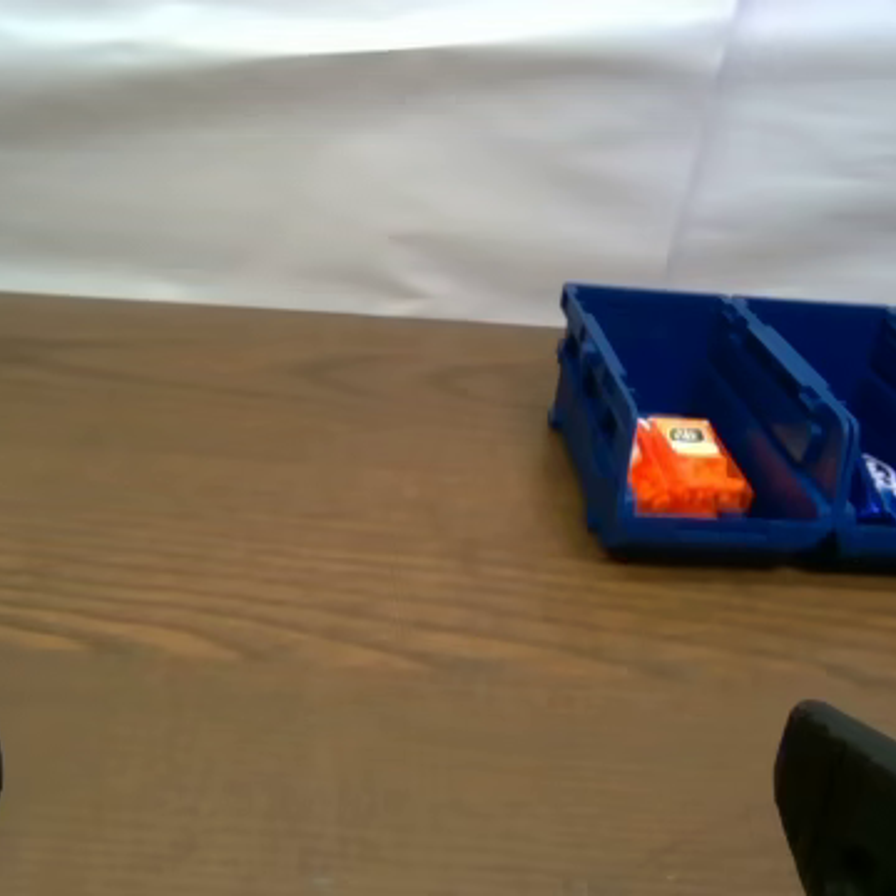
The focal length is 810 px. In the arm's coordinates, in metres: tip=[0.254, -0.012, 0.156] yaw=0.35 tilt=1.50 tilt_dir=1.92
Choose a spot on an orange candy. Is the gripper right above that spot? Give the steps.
Orange candy: at (683, 474)
Where the gripper would land: below the image
Offset right in the image ≈ 0.138 m
Offset up in the image ≈ 0.265 m
Image right, in the arm's axes = (cos(yaw), sin(yaw)) = (cos(0.35), sin(0.35)) = (0.939, 0.343)
Image up, in the arm's axes = (-sin(yaw), cos(yaw)) = (-0.343, 0.939)
Move = offset right * image right + offset up * image up = 0.138 * (0.939, 0.343) + 0.265 * (-0.343, 0.939) = (0.039, 0.296) m
New position = tip + move = (0.254, -0.012) + (0.039, 0.296) = (0.293, 0.284) m
Length of the move = sqrt(0.039^2 + 0.296^2) = 0.299 m
Lined up (within 0.02 m)? 0.299 >= 0.02, so no
